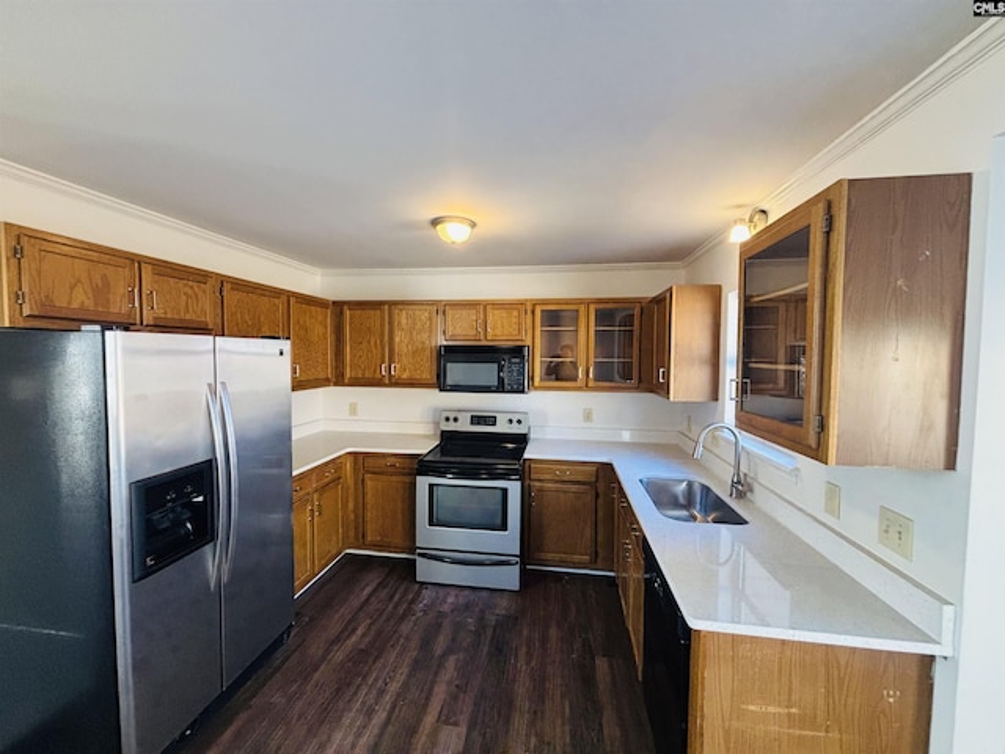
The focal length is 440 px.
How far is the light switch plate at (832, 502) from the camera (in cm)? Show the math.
Edges: (833, 482), (832, 517)
Real span ≈ 12.6 cm
Span in the image = sqrt((833 - 832)^2 + (517 - 482)^2) = 35 px
Distance from the camera = focal length * real span / span in the image = 440 * 12.6 / 35 = 158.4 cm
